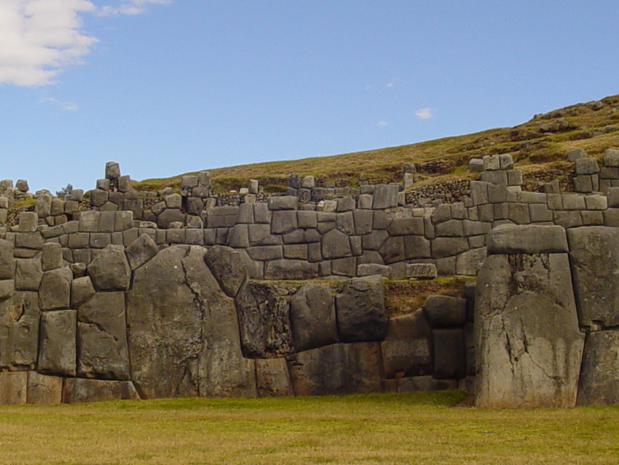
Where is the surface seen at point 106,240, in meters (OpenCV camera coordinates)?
(-5.67, 0.23, 28.57)

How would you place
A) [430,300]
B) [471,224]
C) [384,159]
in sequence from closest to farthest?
[430,300] < [471,224] < [384,159]

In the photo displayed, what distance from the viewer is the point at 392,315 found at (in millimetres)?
15427

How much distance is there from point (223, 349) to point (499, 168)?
1319cm

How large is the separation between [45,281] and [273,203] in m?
9.64

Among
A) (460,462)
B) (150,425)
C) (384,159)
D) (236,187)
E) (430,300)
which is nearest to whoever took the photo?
(460,462)

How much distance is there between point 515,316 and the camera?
13.3 metres

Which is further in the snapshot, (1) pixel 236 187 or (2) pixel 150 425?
(1) pixel 236 187

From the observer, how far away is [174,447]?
417 inches

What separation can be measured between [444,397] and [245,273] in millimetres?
3557

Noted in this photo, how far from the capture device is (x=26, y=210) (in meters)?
32.0

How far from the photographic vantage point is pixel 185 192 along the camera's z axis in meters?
30.2

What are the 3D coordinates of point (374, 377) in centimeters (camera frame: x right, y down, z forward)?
(95, 211, 1518)

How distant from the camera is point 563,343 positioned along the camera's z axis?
13317 millimetres

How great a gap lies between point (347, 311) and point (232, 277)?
1812 mm

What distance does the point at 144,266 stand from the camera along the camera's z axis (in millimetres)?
15628

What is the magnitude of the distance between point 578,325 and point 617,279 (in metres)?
0.80

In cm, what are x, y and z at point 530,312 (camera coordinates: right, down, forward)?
(283, 102, 1332)

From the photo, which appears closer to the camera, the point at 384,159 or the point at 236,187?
the point at 236,187

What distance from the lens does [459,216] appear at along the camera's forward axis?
2379cm

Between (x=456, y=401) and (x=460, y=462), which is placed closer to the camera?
(x=460, y=462)

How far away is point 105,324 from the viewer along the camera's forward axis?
1546cm

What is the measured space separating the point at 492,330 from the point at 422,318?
202 centimetres
